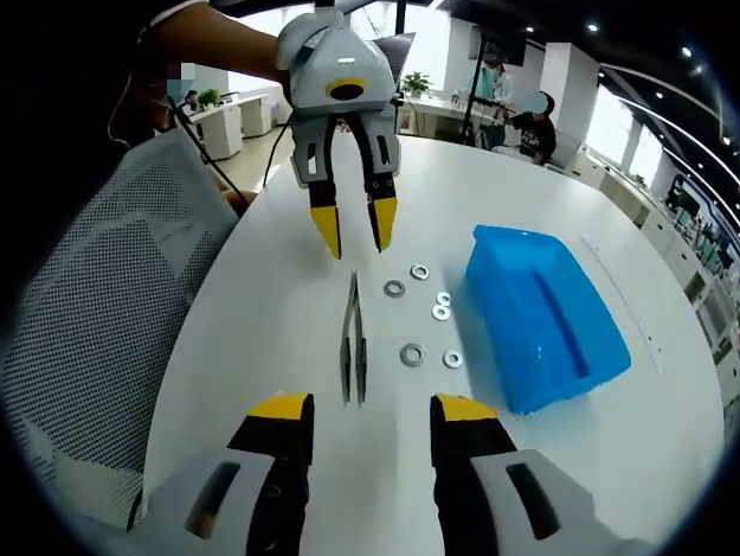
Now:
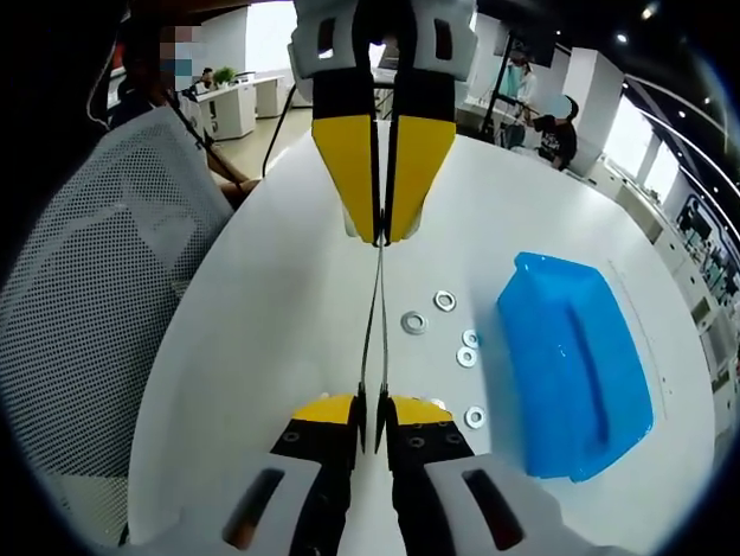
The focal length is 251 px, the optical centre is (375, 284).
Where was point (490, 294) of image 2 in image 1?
[460, 264]
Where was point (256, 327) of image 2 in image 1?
[266, 301]
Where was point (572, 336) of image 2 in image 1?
[542, 296]
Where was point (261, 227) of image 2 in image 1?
[263, 227]
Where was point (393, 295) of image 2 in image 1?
[376, 270]
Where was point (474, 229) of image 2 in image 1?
[445, 217]
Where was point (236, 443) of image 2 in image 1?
[250, 392]
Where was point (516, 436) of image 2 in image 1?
[494, 377]
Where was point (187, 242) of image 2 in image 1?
[200, 243]
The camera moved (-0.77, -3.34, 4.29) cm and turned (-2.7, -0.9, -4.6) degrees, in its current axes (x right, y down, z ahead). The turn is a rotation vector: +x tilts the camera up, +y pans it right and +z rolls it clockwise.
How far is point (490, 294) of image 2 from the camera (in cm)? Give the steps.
In image 1: (460, 264)
Lens distortion: too large to triangulate
Depth: about 20.8 cm
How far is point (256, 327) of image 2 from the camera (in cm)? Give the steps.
In image 1: (266, 301)
Lens distortion: too large to triangulate
Depth: about 16.2 cm
